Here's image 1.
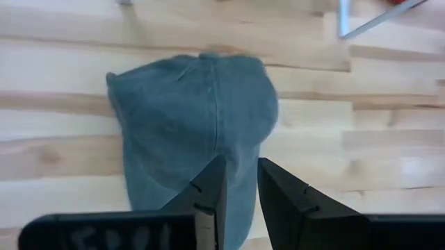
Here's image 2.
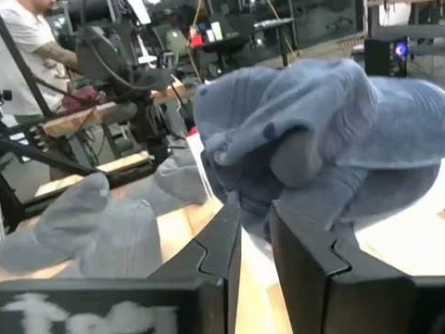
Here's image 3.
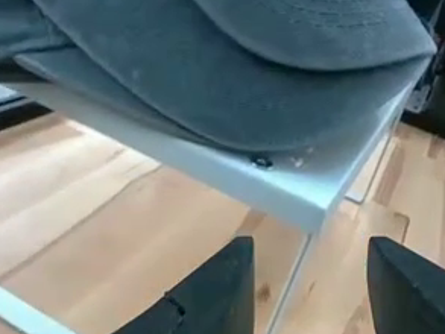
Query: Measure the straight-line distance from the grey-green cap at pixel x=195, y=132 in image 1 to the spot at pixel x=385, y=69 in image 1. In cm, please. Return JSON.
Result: {"result_cm": 36.2}
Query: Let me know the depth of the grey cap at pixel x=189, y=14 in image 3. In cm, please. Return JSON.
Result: {"result_cm": 18.0}
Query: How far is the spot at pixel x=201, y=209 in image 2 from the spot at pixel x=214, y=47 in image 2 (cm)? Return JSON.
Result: {"result_cm": 447.2}
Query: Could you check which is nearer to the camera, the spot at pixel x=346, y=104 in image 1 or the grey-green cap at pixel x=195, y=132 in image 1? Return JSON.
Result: {"result": "grey-green cap at pixel x=195, y=132 in image 1"}
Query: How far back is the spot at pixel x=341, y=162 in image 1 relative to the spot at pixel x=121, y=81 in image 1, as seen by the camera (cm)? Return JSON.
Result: {"result_cm": 16.6}
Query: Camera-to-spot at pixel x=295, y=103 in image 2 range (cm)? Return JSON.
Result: {"result_cm": 15.2}
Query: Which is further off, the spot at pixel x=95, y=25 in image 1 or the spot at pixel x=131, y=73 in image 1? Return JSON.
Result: {"result": "spot at pixel x=95, y=25 in image 1"}
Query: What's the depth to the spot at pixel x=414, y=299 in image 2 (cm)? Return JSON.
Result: {"result_cm": 3.6}
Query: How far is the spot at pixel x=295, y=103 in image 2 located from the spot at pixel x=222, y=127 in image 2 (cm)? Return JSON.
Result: {"result_cm": 10.2}
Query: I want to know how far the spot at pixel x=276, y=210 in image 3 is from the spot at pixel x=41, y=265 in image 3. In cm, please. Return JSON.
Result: {"result_cm": 21.2}
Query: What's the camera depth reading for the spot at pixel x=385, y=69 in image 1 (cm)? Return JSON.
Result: {"result_cm": 36.7}
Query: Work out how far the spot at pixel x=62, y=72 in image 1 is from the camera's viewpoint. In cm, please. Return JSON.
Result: {"result_cm": 23.5}
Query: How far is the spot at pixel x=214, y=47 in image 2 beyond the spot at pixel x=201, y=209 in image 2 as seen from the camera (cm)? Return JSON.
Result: {"result_cm": 404.3}
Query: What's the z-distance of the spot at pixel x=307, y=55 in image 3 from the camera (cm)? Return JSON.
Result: {"result_cm": 17.2}
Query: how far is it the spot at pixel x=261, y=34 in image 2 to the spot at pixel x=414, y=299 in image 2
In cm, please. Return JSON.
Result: {"result_cm": 502.4}
